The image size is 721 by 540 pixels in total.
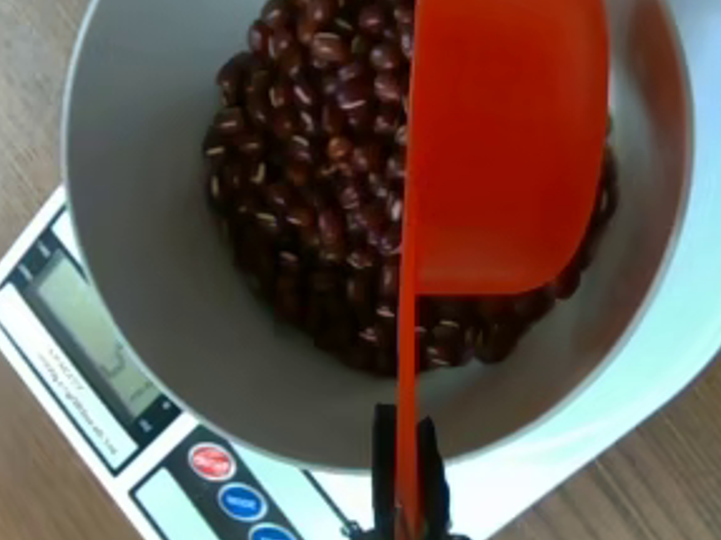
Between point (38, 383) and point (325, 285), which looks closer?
point (325, 285)

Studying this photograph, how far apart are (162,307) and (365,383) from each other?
4.8cm

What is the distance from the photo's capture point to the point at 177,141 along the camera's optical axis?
193 mm

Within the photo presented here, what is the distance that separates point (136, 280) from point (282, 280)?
0.113ft

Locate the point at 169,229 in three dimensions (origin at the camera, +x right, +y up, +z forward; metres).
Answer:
(-0.043, 0.009, 0.189)

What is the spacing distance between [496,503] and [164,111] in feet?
0.41

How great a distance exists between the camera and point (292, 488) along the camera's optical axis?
8.99 inches

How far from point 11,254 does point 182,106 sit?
10.0 cm

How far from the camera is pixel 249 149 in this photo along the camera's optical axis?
0.639 feet

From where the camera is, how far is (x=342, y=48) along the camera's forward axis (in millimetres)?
186

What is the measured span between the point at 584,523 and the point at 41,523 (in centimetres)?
18.0

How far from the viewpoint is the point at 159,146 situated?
0.619ft

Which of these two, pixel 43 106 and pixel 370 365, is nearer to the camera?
pixel 370 365

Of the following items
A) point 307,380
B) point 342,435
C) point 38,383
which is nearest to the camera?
point 342,435

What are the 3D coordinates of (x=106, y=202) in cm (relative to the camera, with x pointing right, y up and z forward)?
(-5.3, 1.4, 17.5)

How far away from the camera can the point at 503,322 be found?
0.581 feet

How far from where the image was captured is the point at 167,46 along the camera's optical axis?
180 millimetres

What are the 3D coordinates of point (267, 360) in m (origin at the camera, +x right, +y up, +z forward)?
(-0.021, -0.021, 0.188)

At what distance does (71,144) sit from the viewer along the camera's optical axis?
168 millimetres

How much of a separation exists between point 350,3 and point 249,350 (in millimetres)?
82

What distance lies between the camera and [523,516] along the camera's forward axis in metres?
0.23

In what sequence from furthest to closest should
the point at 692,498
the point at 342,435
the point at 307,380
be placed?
the point at 692,498, the point at 307,380, the point at 342,435

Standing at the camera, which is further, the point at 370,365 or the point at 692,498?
the point at 692,498
